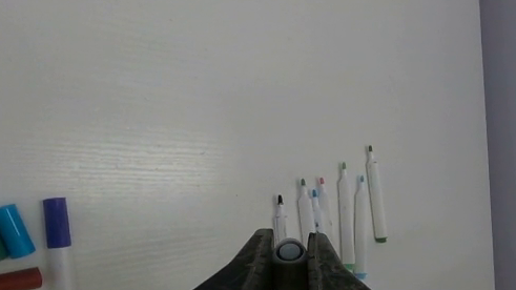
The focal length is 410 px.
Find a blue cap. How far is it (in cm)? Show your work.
Position in the image: (12, 227)
Opposite edges: (2, 207), (24, 255)
Size in pixels = sqrt((24 - 2)**2 + (255 - 207)**2) = 53 px
Real size ~ 2.9 cm
Depth = focal length * real size / size in pixels = 410 * 2.9 / 53 = 22.4 cm
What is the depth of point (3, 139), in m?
0.23
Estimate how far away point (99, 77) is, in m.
0.27
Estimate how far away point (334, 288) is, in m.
0.09
